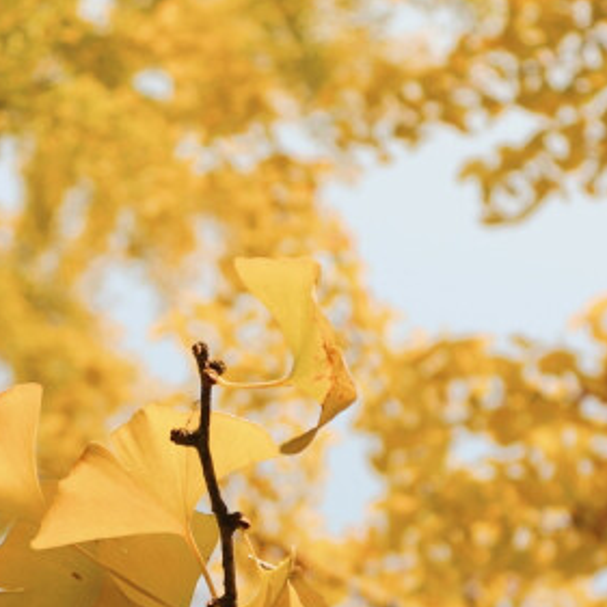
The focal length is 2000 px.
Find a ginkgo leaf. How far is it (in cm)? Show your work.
Position in the image: (145, 478)
Endpoints: (35, 536), (262, 428)
Span in pixels = √((262 − 35)² + (536 − 428)²) = 251 px
Physical span ≈ 6.8 cm
Depth = focal length × physical span / span in pixels = 2000 × 6.8 / 251 = 54.2 cm
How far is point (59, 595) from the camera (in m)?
0.553
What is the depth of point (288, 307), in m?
0.550
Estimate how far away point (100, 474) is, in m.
0.523
